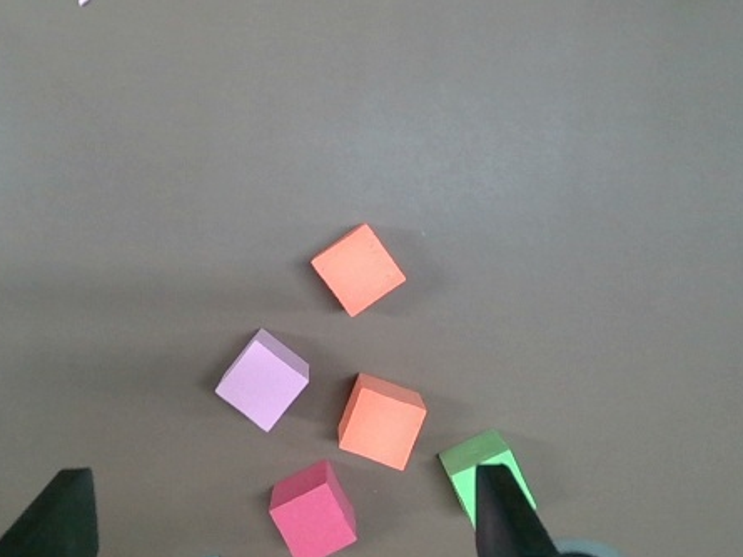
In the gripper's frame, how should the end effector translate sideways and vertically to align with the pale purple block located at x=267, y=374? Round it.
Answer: Move 4 centimeters to the left and 10 centimeters down.
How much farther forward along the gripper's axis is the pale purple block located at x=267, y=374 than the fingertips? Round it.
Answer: Around 39 centimeters to go.
